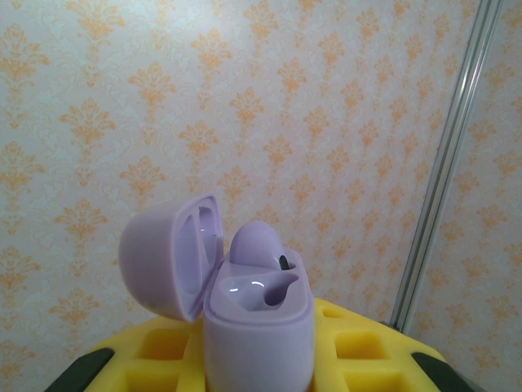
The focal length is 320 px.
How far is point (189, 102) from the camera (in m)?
0.444
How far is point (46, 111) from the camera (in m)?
0.362
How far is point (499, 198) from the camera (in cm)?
69.9
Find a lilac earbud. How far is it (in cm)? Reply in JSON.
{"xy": [256, 247], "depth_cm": 7.5}
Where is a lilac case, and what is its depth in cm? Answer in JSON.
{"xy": [249, 289], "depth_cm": 6.6}
